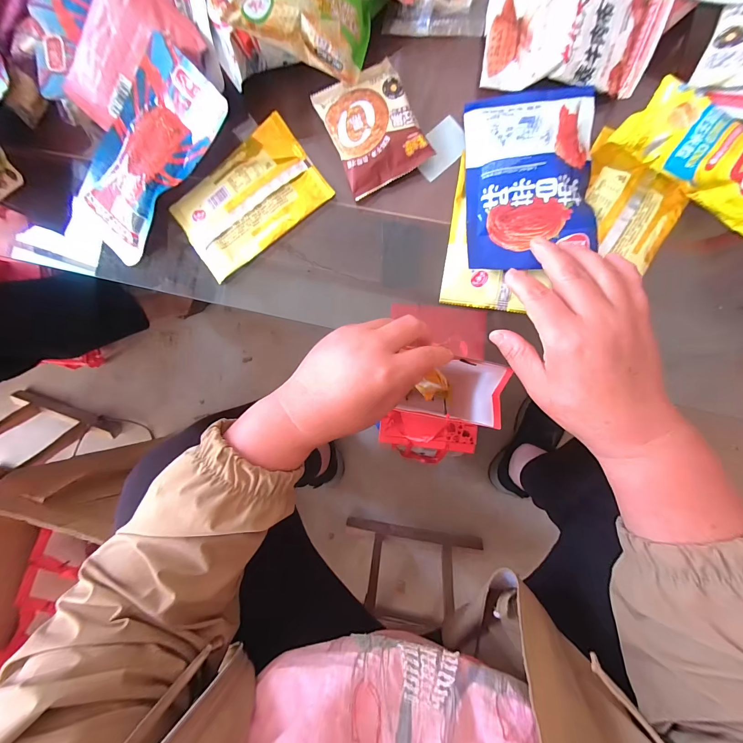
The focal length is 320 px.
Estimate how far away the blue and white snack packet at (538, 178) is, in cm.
30.5
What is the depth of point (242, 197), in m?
0.335
